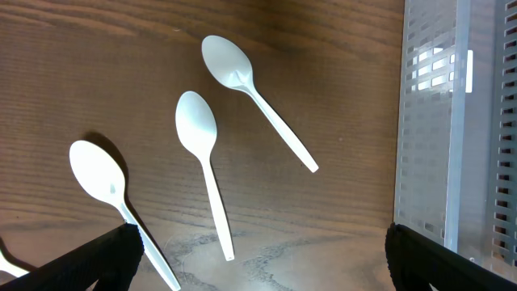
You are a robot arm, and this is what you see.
Is the robot's tool lined up with the white handle at (214, 197), allowing 1.9in of error? Answer in JSON.
=> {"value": false}
Is the white handle at (214, 197) still farther away than 11in along the line the tool tip is pointing? Answer in JSON.
=> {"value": false}
